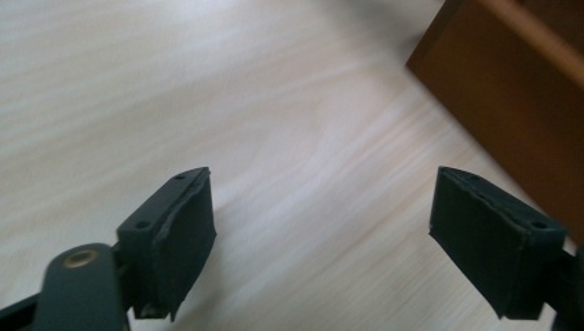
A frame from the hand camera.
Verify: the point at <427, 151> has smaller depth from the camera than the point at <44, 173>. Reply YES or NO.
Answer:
NO
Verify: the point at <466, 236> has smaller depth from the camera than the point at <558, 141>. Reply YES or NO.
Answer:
YES
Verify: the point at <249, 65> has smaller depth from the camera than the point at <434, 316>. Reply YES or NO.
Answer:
NO
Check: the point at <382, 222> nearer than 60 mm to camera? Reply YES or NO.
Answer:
NO
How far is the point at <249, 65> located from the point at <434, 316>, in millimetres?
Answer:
139 mm
